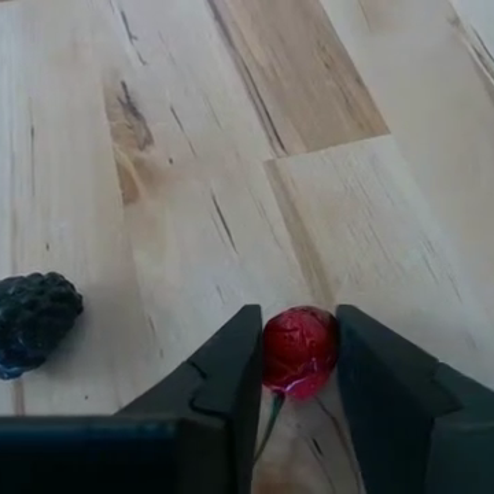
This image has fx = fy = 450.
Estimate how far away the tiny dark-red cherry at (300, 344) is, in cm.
10.1
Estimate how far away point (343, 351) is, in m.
0.094
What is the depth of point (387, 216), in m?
0.132
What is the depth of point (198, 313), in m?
0.118
